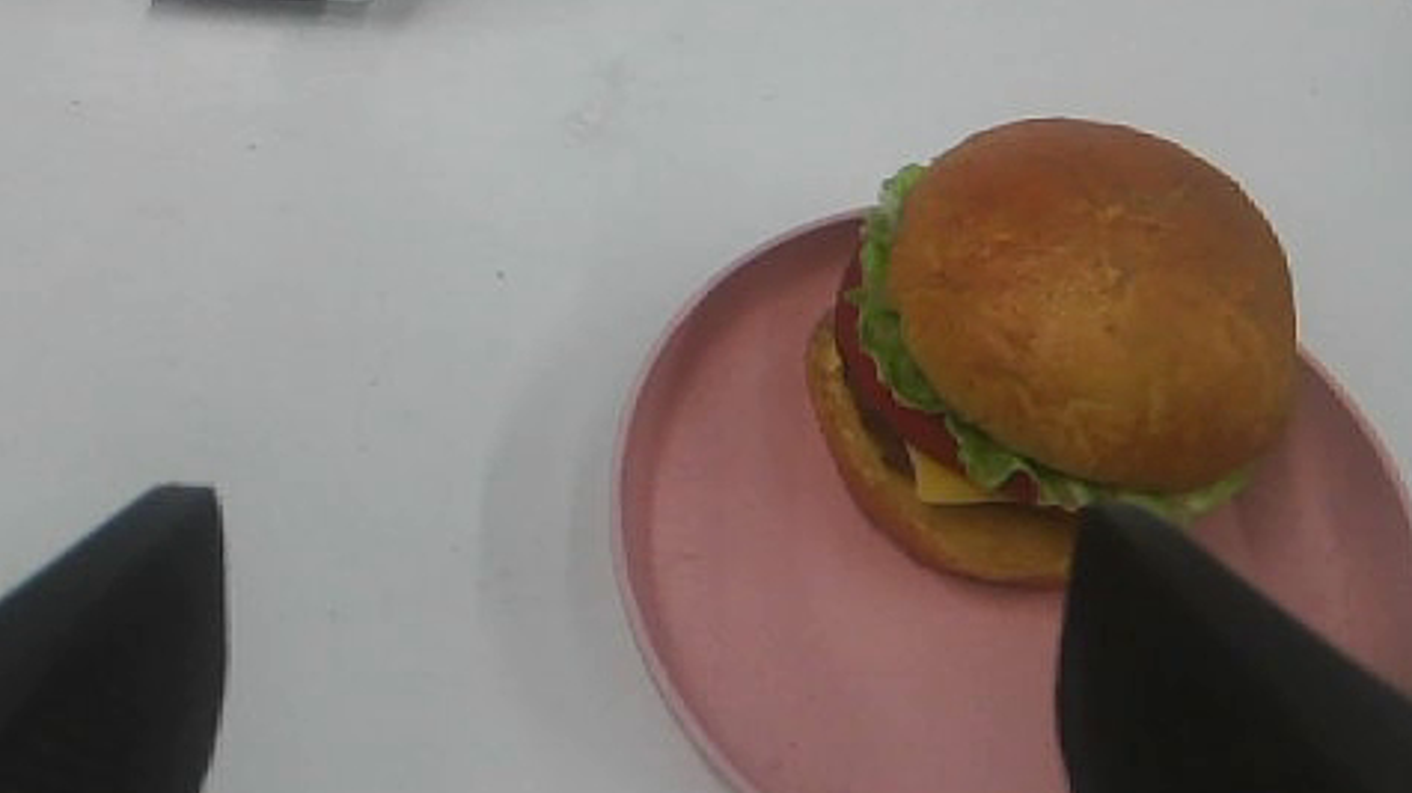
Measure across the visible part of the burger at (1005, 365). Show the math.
True size ~ 12.2 cm
Edges: (829, 453), (1271, 233)
Size in the image = sqrt((1271 - 829)**2 + (453 - 233)**2) = 494 px
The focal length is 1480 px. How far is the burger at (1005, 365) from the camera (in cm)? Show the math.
Distance from the camera = focal length * true size / size in the image = 1480 * 12.2 / 494 = 36.6 cm
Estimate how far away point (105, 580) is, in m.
0.094
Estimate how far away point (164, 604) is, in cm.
9.8
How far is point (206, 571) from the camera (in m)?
0.108
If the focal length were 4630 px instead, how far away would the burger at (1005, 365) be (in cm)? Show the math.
Distance from the camera = focal length * true size / size in the image = 4630 * 12.2 / 494 = 114.3 cm
